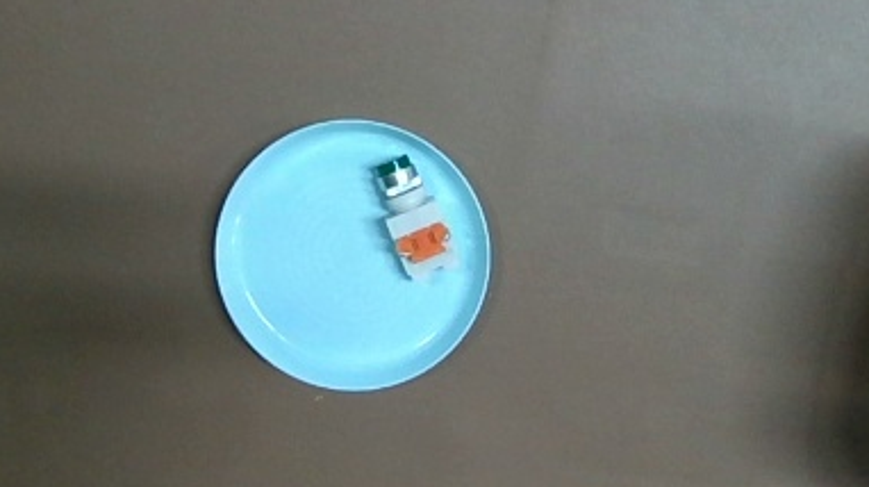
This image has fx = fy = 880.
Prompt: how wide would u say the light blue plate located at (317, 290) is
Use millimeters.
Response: It's about 184 mm across.

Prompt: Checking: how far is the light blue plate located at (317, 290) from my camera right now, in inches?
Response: Depth: 23.8 in.

